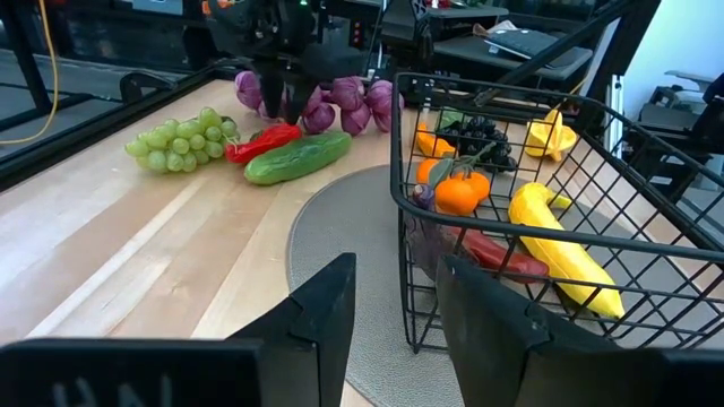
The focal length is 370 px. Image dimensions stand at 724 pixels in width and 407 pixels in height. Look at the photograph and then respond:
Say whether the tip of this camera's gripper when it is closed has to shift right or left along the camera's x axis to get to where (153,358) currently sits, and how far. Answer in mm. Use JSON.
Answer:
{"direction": "left", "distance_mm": 31}

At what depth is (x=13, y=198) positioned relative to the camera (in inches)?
13.70

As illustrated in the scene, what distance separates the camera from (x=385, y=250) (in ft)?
1.175

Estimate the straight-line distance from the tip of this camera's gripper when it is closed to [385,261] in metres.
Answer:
0.237

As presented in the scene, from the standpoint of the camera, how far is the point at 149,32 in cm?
310.8

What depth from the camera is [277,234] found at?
0.359 meters

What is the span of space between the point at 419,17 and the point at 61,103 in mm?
3690

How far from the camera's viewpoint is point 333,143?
0.478 metres

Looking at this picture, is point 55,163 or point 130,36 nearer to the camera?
point 55,163

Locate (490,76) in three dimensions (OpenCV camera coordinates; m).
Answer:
(0.310, -0.321, 0.906)

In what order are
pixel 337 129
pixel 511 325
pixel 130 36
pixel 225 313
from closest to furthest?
pixel 511 325 < pixel 225 313 < pixel 337 129 < pixel 130 36

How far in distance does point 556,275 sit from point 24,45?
4.170 m

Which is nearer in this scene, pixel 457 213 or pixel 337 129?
pixel 457 213

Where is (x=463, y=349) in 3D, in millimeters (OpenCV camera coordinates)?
(22, 33, 84)

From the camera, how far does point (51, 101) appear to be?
3.108 metres

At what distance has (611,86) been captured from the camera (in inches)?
25.13

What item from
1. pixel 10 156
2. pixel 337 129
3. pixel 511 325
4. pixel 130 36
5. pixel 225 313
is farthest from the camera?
pixel 130 36

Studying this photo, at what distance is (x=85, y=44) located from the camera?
3318 millimetres

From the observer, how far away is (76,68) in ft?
11.649

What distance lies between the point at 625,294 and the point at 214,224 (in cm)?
39.9

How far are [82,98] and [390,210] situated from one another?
150.32 inches

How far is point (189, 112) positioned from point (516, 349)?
64.2 centimetres

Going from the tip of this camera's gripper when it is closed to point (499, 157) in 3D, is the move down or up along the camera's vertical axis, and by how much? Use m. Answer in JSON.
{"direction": "up", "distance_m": 0.084}

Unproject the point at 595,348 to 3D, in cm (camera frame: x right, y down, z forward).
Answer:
(3.5, 2.2, 5.5)

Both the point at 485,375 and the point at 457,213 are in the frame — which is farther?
the point at 457,213

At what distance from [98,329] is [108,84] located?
4.041m

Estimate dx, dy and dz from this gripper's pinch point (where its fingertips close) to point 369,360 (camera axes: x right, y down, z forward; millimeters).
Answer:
(-8, 86, 137)
